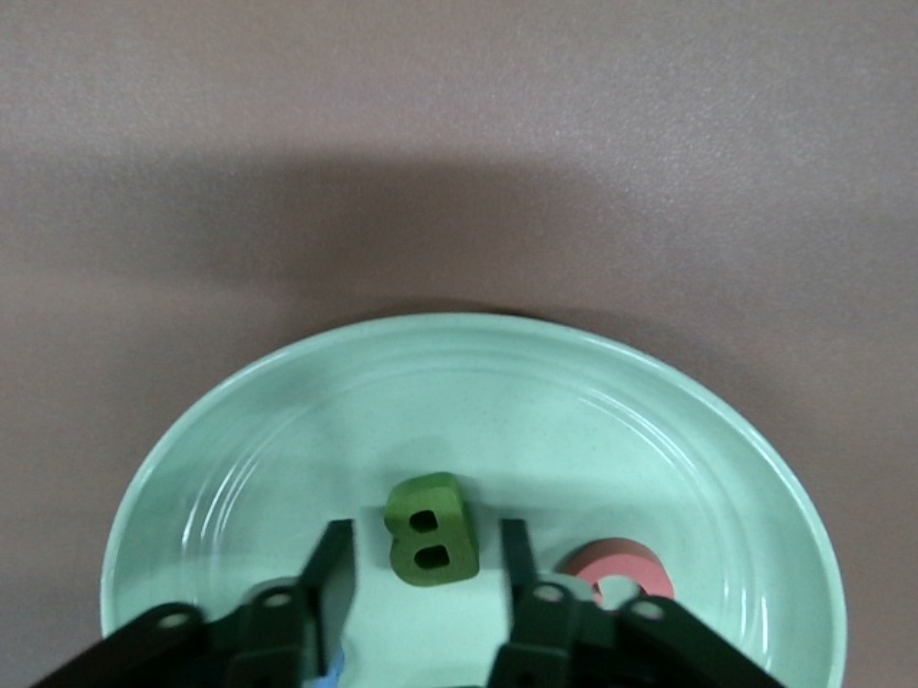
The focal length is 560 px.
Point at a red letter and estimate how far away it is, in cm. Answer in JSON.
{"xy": [621, 568], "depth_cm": 15.5}
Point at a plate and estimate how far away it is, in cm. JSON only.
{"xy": [429, 400], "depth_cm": 14.9}
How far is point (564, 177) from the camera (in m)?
0.136
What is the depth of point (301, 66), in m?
0.133
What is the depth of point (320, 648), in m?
0.122
